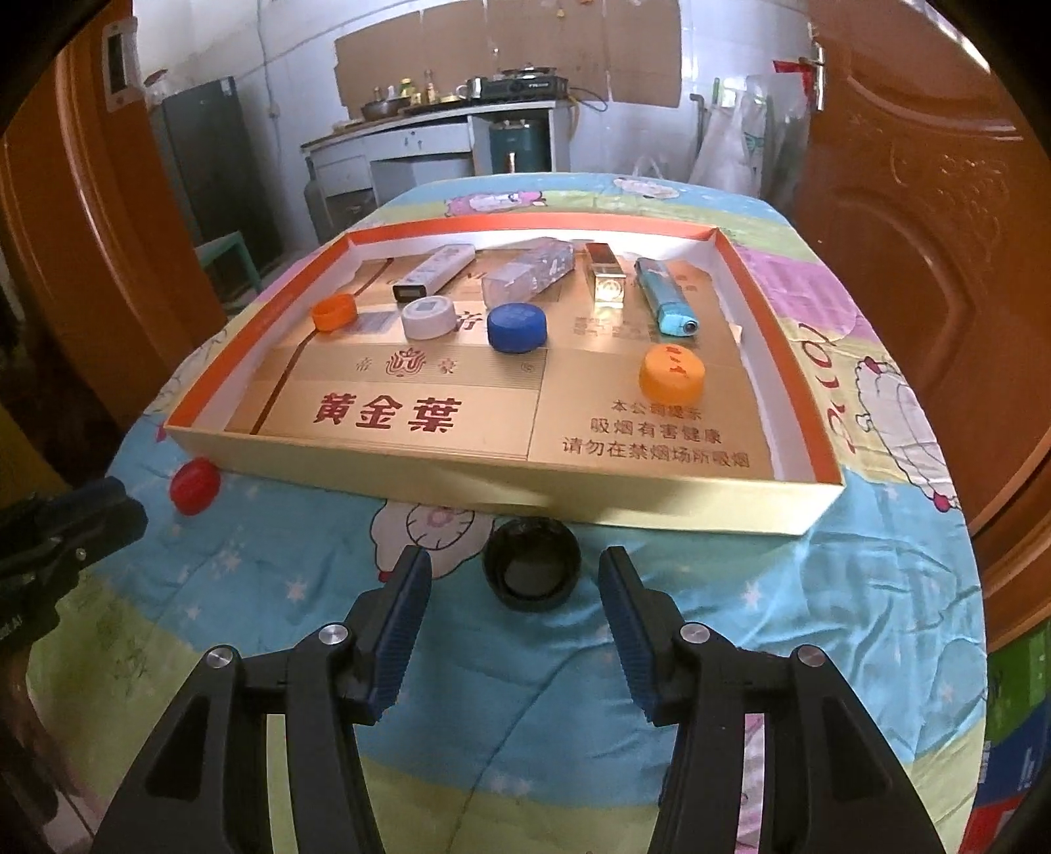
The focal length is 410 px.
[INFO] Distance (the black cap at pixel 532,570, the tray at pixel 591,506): 28 millimeters
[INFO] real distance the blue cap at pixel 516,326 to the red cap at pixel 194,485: 179 millimeters
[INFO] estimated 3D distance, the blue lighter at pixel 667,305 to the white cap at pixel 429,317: 125 millimeters
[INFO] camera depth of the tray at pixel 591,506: 128 millimeters
